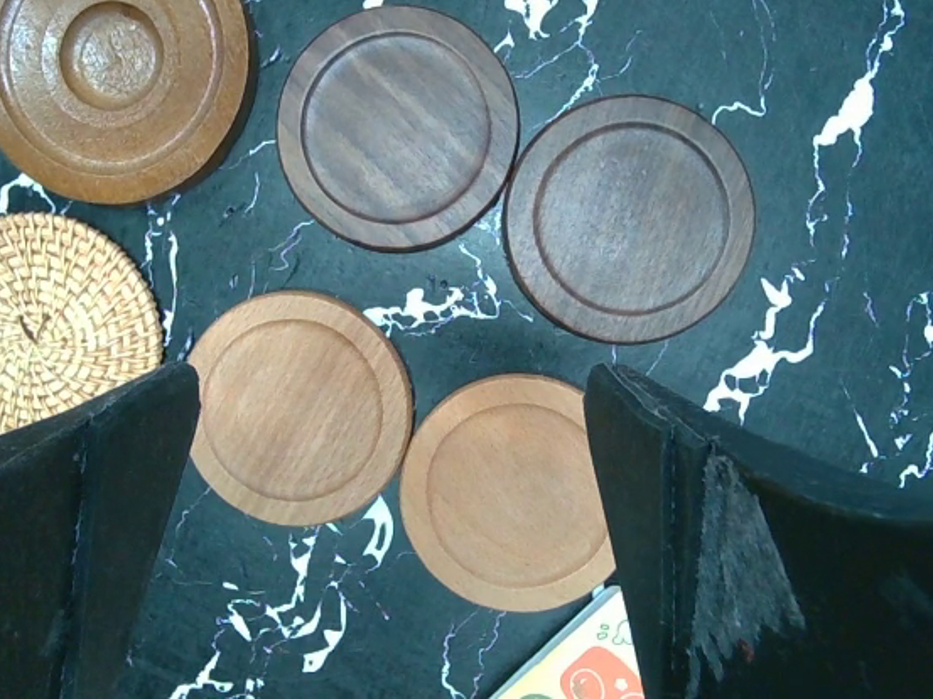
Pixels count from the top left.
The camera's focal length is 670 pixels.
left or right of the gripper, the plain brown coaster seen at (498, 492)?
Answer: right
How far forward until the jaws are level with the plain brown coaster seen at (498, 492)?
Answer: around 2.0 centimeters
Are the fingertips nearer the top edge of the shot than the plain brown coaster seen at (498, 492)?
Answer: yes
